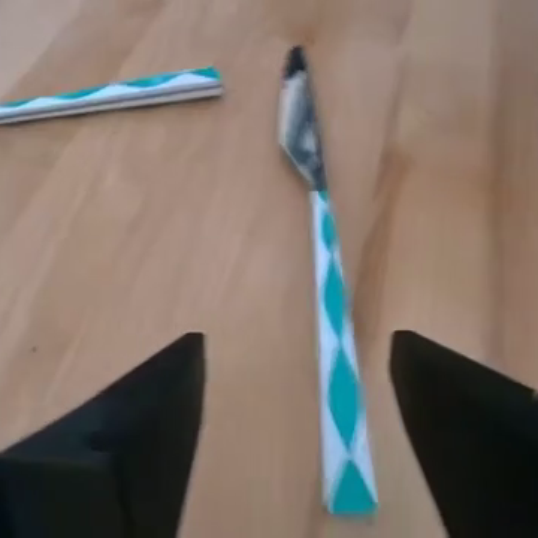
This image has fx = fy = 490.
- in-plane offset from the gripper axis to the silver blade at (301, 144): 0.012 meters to the right, 0.036 meters up
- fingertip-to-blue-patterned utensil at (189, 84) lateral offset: 0.040 meters to the left
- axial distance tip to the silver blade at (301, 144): 0.129 meters
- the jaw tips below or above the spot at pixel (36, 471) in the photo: Above
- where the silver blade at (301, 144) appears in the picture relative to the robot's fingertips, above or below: Above
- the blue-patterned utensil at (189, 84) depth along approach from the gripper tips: 0.150 meters
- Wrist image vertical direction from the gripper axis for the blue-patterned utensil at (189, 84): Up
